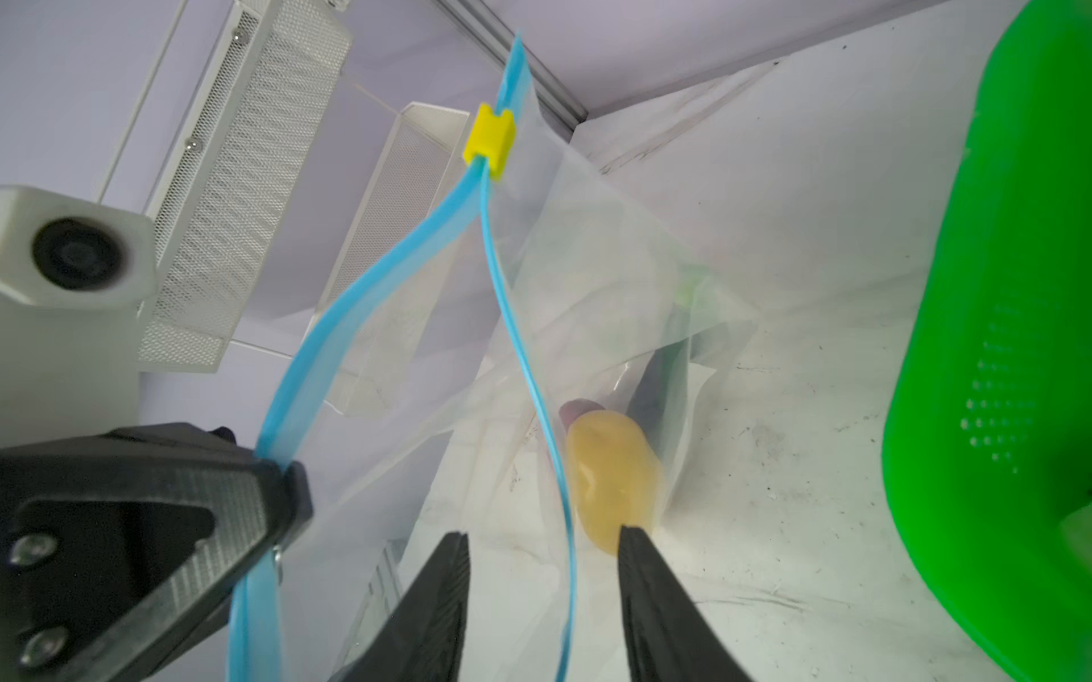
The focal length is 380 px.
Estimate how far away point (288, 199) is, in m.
0.367
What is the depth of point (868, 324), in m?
0.240
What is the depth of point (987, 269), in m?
0.140
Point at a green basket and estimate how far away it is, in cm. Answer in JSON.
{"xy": [987, 439], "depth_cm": 14.8}
